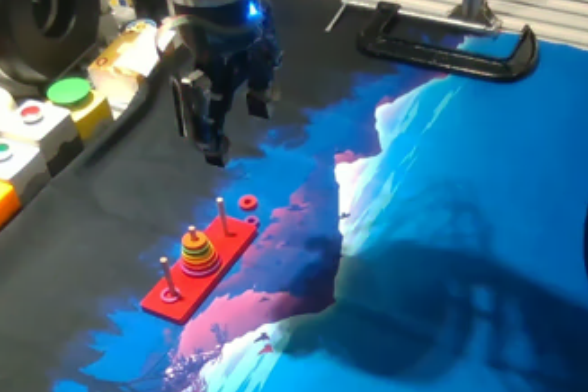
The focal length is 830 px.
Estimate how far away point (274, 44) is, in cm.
82.6
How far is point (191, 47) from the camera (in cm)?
73.8
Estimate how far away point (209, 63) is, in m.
0.743
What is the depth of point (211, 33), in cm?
72.0
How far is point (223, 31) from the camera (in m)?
0.719
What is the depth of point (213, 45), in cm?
72.9
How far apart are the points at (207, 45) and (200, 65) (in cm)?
2.4
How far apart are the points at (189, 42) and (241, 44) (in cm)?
4.6
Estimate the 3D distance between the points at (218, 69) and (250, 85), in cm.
9.5
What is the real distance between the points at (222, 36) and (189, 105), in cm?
6.6
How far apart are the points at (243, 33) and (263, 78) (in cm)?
10.0
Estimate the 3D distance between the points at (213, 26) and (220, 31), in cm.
0.8
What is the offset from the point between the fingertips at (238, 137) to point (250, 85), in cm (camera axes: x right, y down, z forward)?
1.3, -5.4, 0.2
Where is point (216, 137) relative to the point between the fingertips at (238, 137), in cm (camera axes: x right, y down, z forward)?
-1.3, 1.2, -5.7
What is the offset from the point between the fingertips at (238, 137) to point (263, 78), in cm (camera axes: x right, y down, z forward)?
2.7, -5.6, -1.7
